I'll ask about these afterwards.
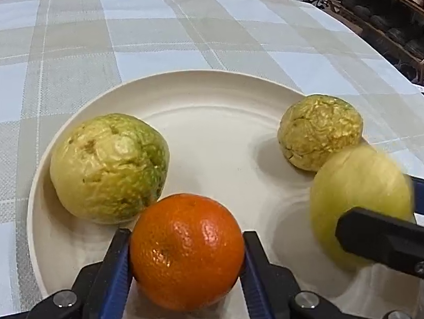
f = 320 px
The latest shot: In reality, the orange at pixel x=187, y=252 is 39mm wide.
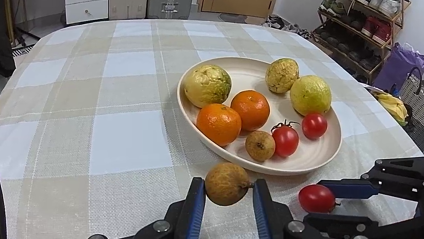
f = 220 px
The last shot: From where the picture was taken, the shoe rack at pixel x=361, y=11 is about 1247mm away.
